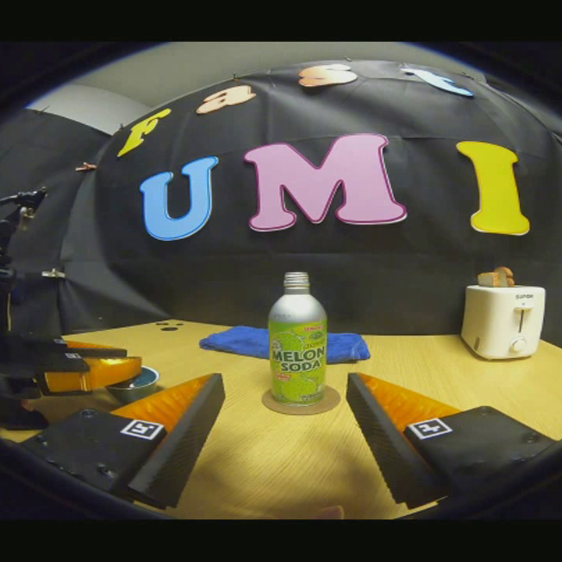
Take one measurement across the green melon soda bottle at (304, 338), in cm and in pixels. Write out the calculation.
Actual span ≈ 6.4 cm
Endpoints: (269, 338), (326, 338)
Apparent span = 326 - 269 = 57 px
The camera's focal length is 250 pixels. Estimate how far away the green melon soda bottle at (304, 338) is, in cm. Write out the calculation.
Depth = focal length · actual span / apparent span = 250 · 6.4 / 57 = 28.1 cm
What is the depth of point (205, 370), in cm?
42.6
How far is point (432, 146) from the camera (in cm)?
44.2
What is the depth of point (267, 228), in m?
0.615
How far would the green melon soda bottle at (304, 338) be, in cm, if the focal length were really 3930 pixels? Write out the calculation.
Depth = focal length · actual span / apparent span = 3930 · 6.4 / 57 = 441.3 cm
